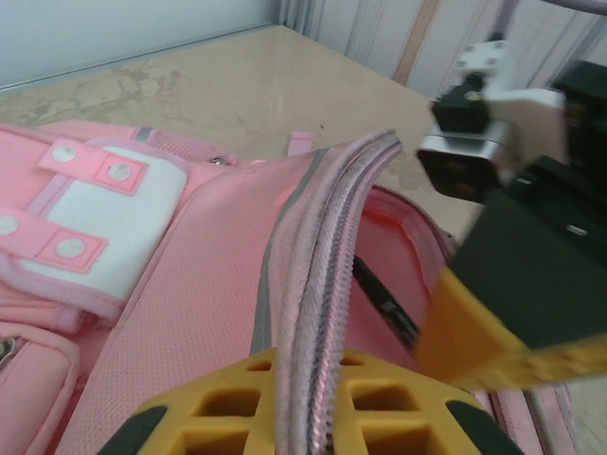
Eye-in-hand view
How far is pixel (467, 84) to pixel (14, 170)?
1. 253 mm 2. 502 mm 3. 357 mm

1. 253 mm

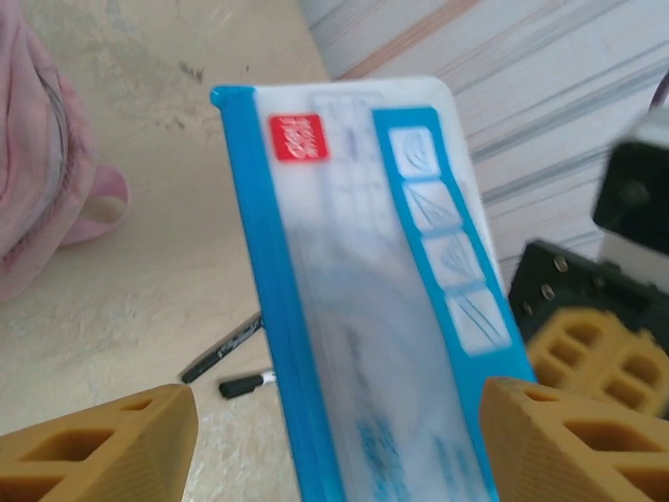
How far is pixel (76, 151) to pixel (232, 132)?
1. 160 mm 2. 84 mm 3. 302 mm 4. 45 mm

1. 160 mm

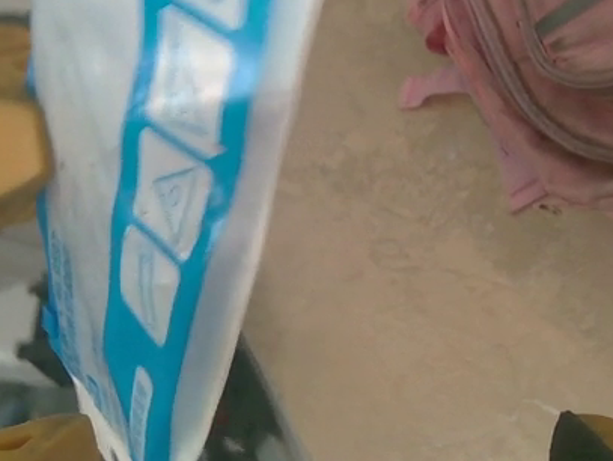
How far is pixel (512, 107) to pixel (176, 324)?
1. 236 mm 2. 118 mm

1. 236 mm

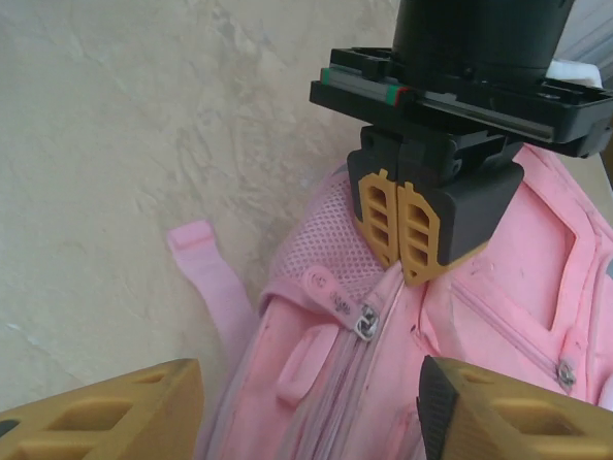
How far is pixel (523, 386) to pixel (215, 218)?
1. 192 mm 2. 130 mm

1. 192 mm

